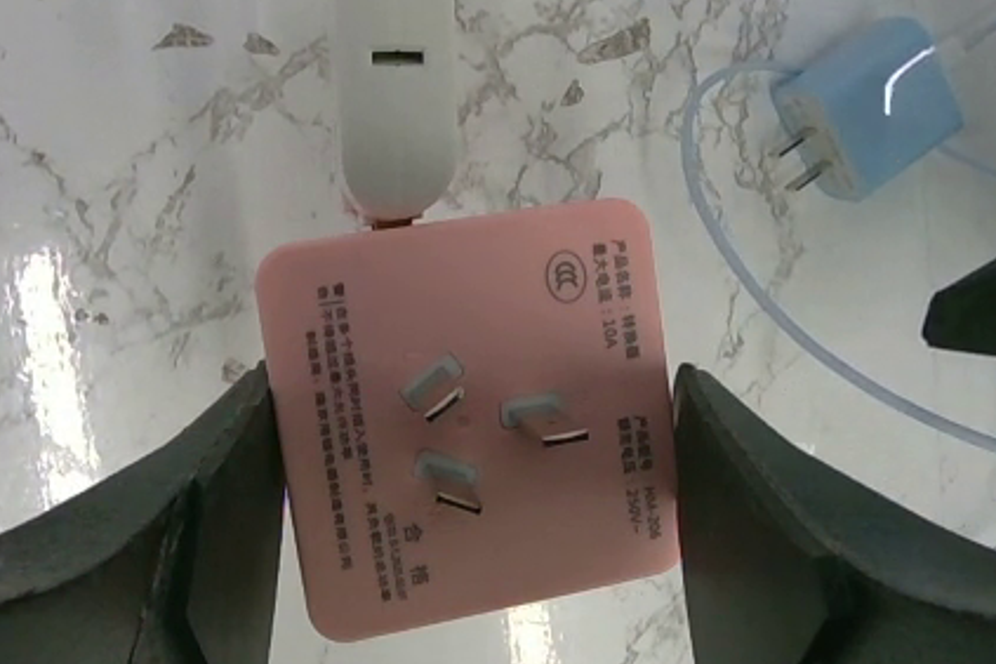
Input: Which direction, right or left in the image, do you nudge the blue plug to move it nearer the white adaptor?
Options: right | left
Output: left
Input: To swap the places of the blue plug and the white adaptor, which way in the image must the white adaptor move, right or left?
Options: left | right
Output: right
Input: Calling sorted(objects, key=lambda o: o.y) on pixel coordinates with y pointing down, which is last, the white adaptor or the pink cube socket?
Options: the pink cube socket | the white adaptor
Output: the pink cube socket
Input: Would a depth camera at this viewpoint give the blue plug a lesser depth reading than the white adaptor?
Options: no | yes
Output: no
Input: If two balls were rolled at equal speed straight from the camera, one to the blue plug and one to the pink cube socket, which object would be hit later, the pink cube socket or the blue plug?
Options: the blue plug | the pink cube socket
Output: the blue plug
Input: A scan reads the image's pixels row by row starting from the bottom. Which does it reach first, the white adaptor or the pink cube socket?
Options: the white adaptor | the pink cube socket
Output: the pink cube socket
